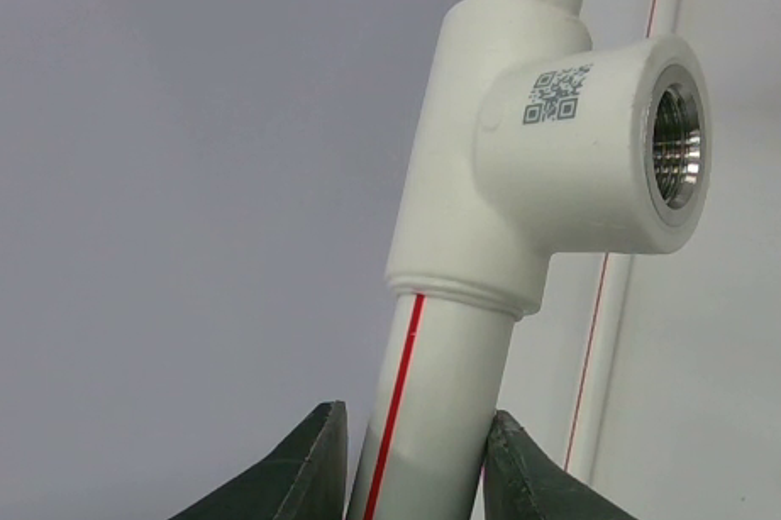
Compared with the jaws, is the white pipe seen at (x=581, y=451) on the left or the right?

right

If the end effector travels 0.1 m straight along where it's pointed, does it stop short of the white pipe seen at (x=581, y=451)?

yes

